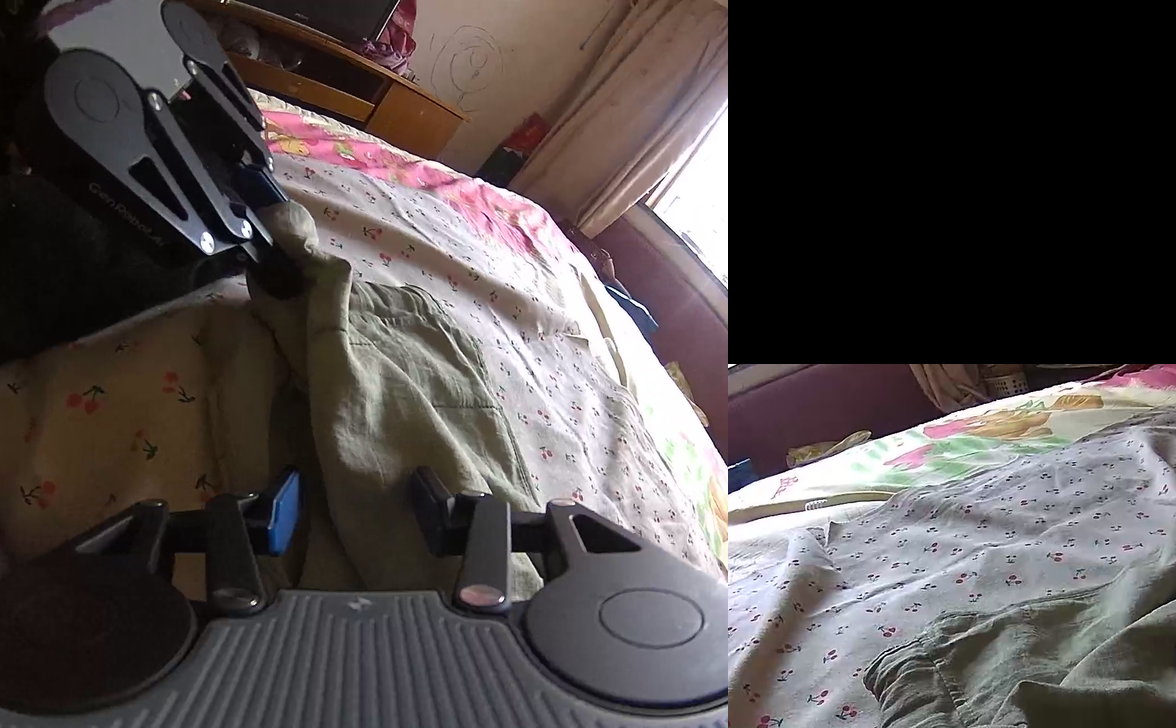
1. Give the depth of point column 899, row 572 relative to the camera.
45.7 centimeters.
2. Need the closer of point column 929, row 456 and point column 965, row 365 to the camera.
Point column 929, row 456.
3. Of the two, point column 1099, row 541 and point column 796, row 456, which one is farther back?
Point column 796, row 456.
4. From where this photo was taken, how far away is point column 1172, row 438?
64.7 centimeters.
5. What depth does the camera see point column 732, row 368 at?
198.8 centimeters.
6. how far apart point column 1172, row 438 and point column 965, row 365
170.6 centimeters.
